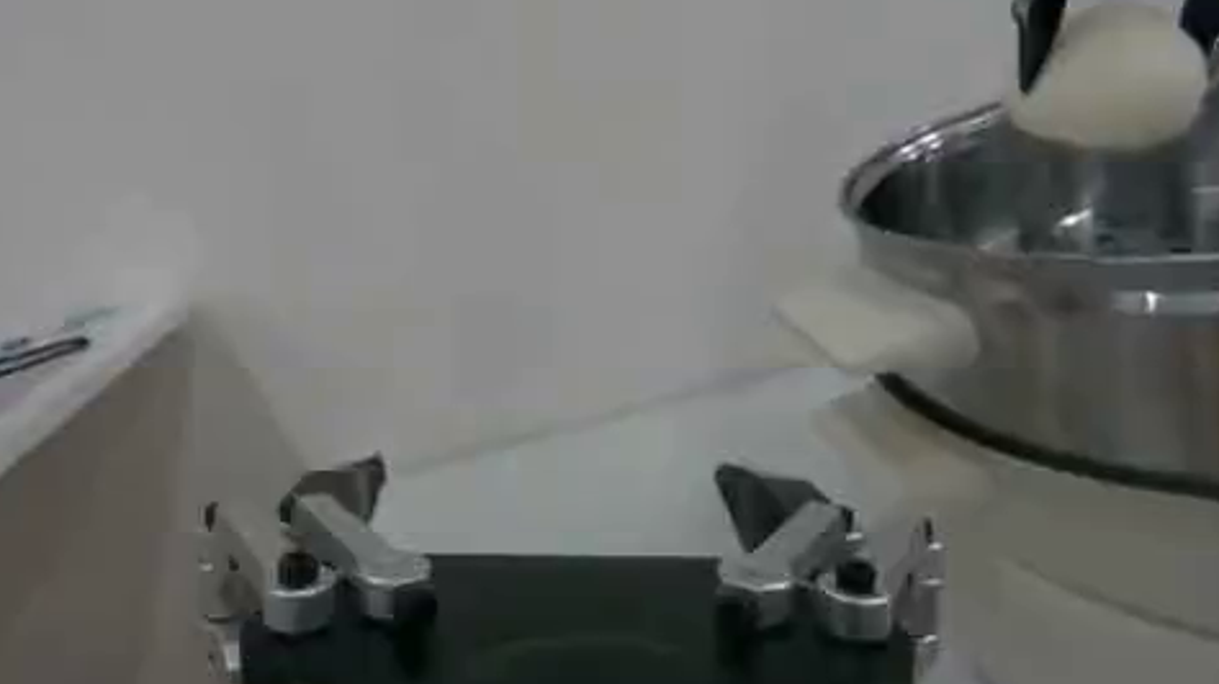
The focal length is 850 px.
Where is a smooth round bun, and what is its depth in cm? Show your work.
Position in the image: (1119, 88)
Edge pixels: (1075, 146), (1171, 15)
Span in pixels = sqrt((1171 - 1075)^2 + (146 - 15)^2) = 162 px
True span: about 6.4 cm
Depth = focal length * true span / span in pixels = 850 * 6.4 / 162 = 33.6 cm
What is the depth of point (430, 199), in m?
0.716
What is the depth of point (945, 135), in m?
0.434
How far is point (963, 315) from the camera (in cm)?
27.7
